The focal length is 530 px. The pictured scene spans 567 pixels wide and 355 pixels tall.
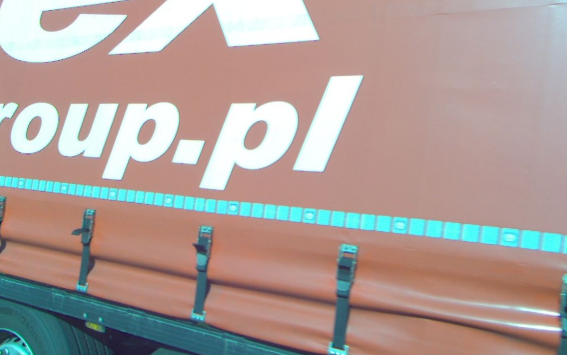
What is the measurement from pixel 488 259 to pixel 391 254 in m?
0.40

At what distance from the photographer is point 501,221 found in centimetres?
206

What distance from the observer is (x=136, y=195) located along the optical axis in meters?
2.24

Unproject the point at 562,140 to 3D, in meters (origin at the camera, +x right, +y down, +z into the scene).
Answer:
(0.80, -0.10, 1.64)

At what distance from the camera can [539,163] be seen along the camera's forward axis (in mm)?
1616

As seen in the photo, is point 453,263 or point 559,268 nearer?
point 559,268

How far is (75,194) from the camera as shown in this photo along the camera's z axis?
7.83 ft

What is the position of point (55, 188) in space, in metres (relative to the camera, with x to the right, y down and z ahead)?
(-1.10, 0.05, 2.49)

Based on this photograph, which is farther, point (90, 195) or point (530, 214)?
point (90, 195)

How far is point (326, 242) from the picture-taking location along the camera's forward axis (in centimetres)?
228

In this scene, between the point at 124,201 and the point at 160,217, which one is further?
the point at 160,217

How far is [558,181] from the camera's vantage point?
1.57 metres

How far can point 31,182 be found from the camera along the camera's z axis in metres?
2.60

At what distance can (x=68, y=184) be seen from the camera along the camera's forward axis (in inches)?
95.7

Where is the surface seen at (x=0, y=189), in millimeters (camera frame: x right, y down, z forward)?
(-1586, 66, 2873)

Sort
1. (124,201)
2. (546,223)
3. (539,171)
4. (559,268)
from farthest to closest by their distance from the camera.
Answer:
(124,201) > (546,223) > (559,268) > (539,171)

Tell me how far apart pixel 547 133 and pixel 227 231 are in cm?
140

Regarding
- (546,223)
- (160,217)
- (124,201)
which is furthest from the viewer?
(160,217)

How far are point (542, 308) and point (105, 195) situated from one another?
5.64 ft

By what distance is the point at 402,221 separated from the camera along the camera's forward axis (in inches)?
88.8

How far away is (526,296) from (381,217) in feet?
2.60

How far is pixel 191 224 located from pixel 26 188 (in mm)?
884

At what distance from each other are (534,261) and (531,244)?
0.13m
